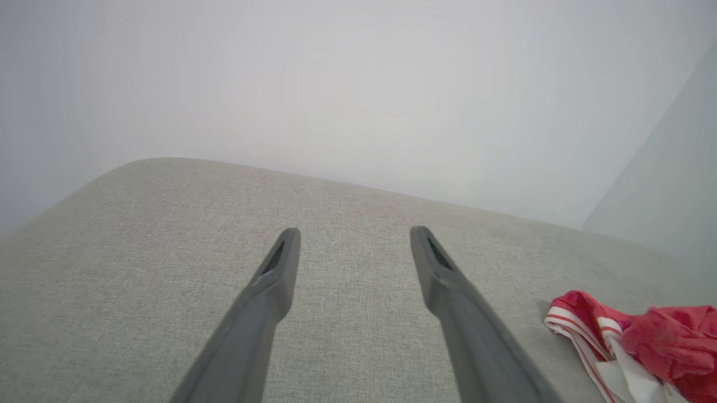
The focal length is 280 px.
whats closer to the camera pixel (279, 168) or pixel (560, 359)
Going with pixel (560, 359).

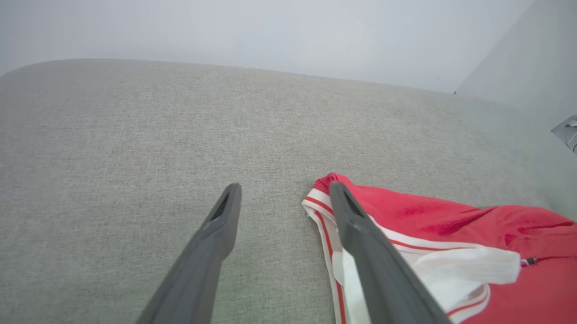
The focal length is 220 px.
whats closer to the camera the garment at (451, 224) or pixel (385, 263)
Going with pixel (385, 263).

